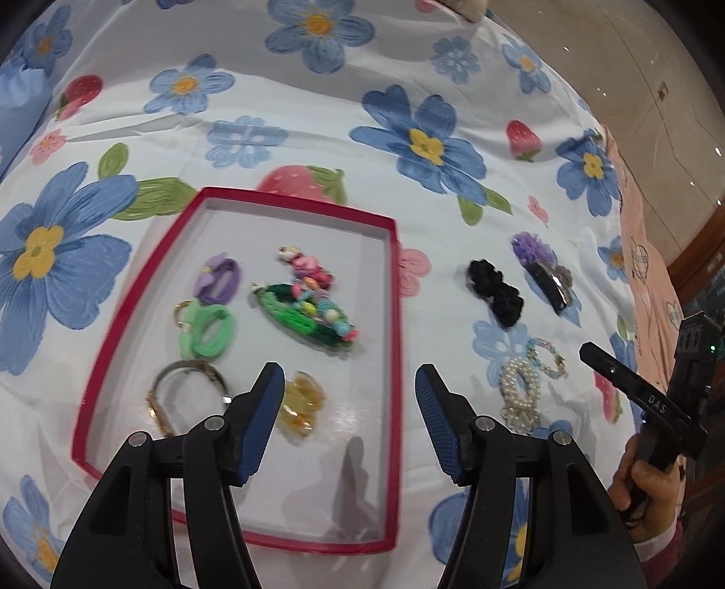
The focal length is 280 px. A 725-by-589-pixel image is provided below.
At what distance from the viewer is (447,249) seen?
0.32 meters

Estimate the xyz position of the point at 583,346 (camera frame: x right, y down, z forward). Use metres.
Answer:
(0.204, 0.042, 0.178)

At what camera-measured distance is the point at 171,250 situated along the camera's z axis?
8.70 inches

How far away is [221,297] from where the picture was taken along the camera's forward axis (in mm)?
214

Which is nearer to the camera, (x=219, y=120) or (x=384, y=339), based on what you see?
(x=384, y=339)

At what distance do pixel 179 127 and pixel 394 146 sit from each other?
34.0cm

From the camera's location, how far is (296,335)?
0.705 feet

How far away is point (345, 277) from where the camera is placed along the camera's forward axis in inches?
10.25

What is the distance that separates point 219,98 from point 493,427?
1.583 ft

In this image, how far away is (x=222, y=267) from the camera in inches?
8.86

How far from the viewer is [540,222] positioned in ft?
1.63

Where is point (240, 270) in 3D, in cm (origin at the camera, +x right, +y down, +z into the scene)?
(-9.7, -2.5, 23.7)

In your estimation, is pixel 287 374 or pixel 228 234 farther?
pixel 228 234

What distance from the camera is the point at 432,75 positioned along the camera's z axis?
390mm

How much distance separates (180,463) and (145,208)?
0.28 m

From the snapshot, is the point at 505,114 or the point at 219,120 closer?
the point at 219,120
